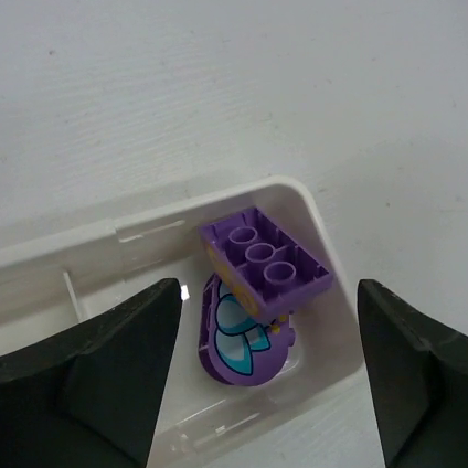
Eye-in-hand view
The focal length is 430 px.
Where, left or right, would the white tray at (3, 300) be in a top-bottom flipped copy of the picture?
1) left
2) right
1)
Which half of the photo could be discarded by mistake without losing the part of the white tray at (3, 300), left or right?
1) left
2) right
2)
